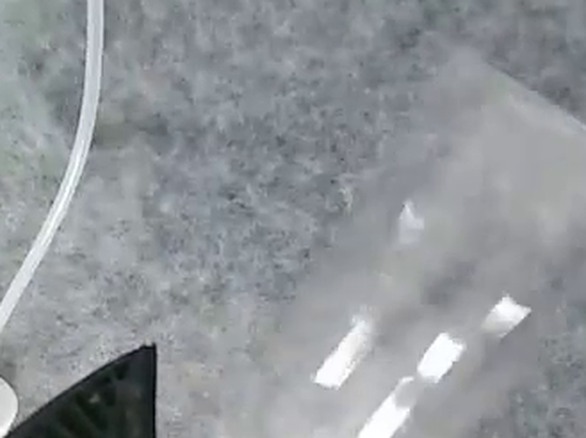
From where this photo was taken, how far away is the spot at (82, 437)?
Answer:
Approx. 107 millimetres.
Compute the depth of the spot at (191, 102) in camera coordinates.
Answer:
Approx. 173 millimetres.
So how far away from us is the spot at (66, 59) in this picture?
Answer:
Approx. 172 millimetres.
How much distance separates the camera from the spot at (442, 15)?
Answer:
Approx. 166 millimetres.
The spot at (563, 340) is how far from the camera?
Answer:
Approx. 184 millimetres.
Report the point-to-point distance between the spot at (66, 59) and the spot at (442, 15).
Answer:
Approx. 79 millimetres.
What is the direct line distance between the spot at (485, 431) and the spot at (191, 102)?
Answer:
Approx. 102 millimetres.
